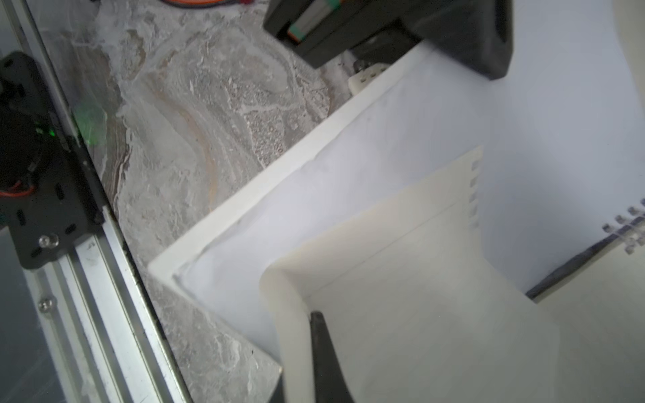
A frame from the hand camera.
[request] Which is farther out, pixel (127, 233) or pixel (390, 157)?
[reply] pixel (127, 233)
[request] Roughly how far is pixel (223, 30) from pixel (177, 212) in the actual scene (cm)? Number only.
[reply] 17.3
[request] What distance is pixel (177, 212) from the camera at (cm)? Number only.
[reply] 20.5
